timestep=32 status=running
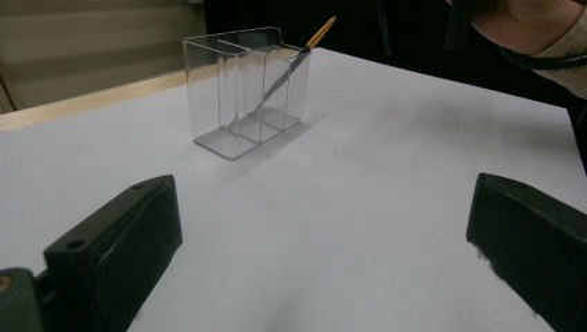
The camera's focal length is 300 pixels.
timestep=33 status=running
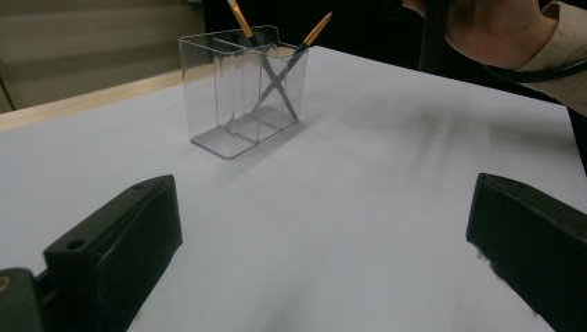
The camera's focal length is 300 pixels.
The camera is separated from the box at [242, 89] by 26 cm.
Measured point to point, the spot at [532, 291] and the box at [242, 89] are 24 cm apart.
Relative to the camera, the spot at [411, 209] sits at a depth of 25 cm.
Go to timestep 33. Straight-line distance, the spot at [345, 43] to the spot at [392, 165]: 78 cm.
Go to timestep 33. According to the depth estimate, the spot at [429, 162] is 32 cm from the camera.
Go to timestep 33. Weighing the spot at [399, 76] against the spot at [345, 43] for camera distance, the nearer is the spot at [399, 76].
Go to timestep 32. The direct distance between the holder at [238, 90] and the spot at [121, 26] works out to 146 cm.
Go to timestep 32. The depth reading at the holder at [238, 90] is 26 cm.
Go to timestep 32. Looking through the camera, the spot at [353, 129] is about 37 cm away.
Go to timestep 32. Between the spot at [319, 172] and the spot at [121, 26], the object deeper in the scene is the spot at [121, 26].
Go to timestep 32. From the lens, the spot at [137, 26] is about 144 cm away.
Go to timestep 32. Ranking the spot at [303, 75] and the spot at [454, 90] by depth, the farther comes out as the spot at [454, 90].
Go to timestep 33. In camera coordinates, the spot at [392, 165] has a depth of 31 cm.
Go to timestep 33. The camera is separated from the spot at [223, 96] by 26 cm.
